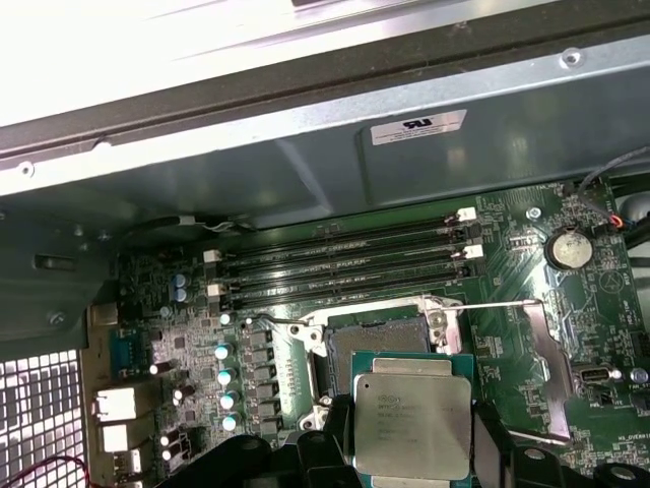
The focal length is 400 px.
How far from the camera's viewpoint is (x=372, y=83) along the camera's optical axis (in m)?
0.095

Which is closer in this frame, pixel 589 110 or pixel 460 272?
pixel 589 110

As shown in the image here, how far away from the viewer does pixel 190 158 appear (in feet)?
0.338

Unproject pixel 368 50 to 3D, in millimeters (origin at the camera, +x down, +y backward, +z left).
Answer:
(-47, -94, -11)

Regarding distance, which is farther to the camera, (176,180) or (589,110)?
(176,180)

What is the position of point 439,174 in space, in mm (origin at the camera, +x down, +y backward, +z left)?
(-36, -188, -54)

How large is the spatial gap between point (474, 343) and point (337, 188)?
119mm

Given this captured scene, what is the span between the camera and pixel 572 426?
0.214m

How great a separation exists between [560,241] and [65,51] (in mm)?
378

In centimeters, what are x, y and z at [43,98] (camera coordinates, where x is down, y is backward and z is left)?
(-12.0, -31.1, 21.9)

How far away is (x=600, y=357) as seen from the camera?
215mm

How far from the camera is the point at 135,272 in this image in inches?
10.29

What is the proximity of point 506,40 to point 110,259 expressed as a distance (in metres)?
0.210

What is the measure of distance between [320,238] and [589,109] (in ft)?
0.497

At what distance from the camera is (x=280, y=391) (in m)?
0.239

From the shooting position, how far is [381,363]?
15.2 cm

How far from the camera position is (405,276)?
234 millimetres

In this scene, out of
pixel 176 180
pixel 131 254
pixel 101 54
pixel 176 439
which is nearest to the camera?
pixel 176 180

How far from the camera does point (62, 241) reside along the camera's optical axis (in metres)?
0.185

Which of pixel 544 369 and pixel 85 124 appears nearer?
pixel 85 124

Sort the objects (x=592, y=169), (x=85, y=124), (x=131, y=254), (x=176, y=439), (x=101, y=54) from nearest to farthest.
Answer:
(x=85, y=124)
(x=592, y=169)
(x=176, y=439)
(x=131, y=254)
(x=101, y=54)

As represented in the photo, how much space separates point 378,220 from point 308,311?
0.069 m

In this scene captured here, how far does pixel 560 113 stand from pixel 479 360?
142 millimetres
